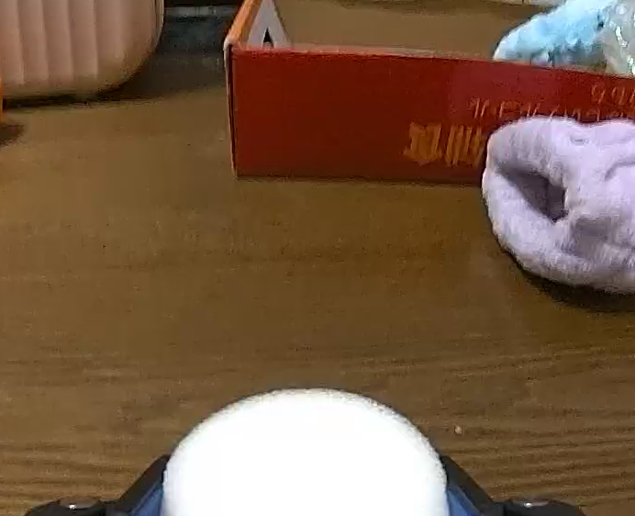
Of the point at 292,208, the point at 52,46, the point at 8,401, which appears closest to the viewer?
the point at 8,401

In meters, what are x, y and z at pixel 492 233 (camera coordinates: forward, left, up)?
(0.309, -0.080, 0.012)

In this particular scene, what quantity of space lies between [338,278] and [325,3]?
0.318 metres

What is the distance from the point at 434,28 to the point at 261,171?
255mm

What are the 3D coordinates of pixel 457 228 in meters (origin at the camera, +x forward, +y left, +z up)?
(0.312, -0.064, 0.014)

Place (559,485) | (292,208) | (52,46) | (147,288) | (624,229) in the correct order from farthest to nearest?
1. (52,46)
2. (292,208)
3. (147,288)
4. (624,229)
5. (559,485)

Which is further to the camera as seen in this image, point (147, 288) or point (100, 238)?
point (100, 238)

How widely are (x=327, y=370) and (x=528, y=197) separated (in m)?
0.128

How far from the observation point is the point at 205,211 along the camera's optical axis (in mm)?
317

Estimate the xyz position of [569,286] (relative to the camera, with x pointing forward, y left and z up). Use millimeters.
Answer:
(273, -105, -11)

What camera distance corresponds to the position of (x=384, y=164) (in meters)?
0.344

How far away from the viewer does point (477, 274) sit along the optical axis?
0.914 feet

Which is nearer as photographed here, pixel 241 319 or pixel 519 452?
pixel 519 452

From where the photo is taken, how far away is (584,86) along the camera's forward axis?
0.318 m

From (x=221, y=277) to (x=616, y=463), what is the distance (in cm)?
16.2

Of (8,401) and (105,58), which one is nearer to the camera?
(8,401)

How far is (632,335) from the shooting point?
245mm

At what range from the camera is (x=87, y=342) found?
0.231 metres

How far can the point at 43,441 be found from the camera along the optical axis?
189 mm

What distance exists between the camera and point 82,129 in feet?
1.355

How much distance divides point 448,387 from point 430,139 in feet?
0.515

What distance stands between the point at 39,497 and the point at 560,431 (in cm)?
15.6

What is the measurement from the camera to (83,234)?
0.297 meters
